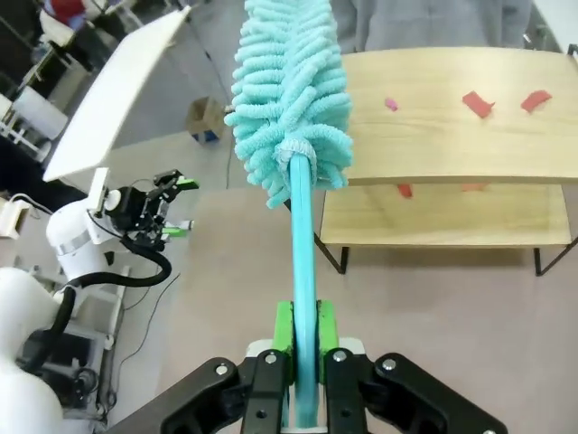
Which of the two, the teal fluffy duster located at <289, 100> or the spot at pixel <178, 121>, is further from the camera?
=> the spot at pixel <178, 121>
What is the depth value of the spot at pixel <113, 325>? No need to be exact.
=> 188 centimetres
